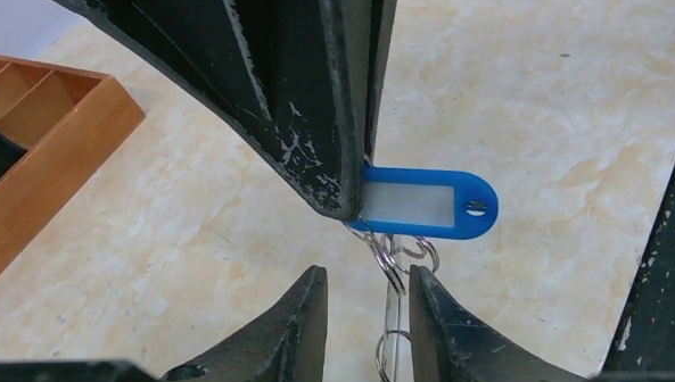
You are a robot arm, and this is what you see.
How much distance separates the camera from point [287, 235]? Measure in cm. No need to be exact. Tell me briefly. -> Looking through the camera, point [287, 235] is about 32 cm away.
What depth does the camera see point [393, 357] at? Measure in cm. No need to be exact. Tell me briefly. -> The range from the camera to point [393, 357] is 24 cm.
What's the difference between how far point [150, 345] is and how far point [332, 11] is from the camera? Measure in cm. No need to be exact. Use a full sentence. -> The difference in camera distance, point [150, 345] minus point [332, 11], is 21 cm.
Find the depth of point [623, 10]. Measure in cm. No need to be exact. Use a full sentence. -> The distance between the camera and point [623, 10] comes out to 34 cm.
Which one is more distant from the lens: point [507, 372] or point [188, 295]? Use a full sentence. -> Measured from the camera, the farther of point [507, 372] and point [188, 295] is point [188, 295].
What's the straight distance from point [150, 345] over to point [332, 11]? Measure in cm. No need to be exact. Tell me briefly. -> The distance of point [150, 345] from point [332, 11] is about 27 cm.
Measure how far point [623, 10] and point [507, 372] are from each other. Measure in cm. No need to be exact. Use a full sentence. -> The direct distance between point [623, 10] and point [507, 372] works out to 36 cm.
